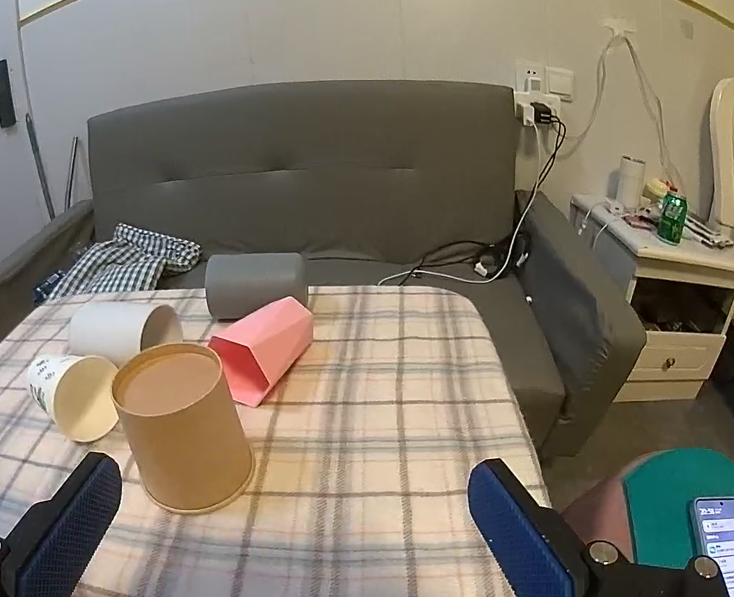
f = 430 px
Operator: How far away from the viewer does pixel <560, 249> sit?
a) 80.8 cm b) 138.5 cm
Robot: a) 80.8 cm
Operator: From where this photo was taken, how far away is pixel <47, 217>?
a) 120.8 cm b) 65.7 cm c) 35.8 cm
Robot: a) 120.8 cm
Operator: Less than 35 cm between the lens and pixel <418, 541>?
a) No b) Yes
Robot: b) Yes
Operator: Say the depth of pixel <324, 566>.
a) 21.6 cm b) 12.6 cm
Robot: a) 21.6 cm
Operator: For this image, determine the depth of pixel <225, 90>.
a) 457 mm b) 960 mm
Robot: b) 960 mm
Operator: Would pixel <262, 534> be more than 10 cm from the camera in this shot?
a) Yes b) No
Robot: a) Yes
